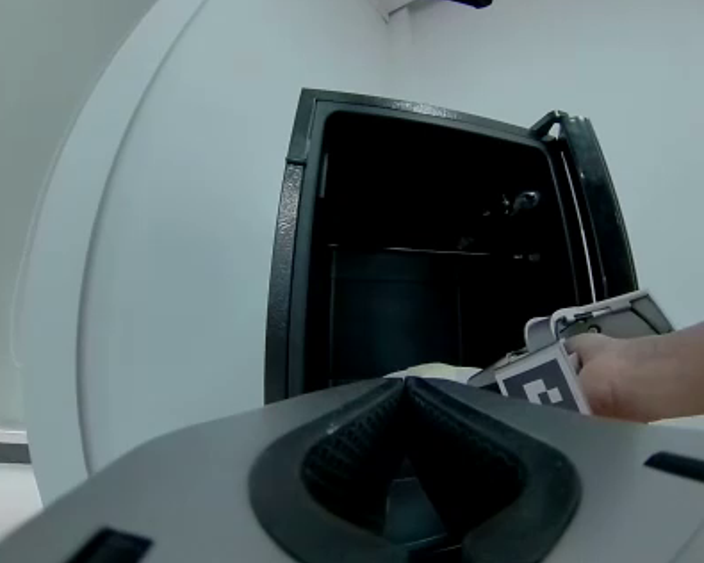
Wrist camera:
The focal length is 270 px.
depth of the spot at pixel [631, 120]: 549 millimeters
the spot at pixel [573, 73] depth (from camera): 686 millimeters
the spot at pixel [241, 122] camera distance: 599 millimeters
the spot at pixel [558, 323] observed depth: 170 millimeters
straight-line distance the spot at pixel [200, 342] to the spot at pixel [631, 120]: 1501 millimeters
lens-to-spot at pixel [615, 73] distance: 566 millimeters
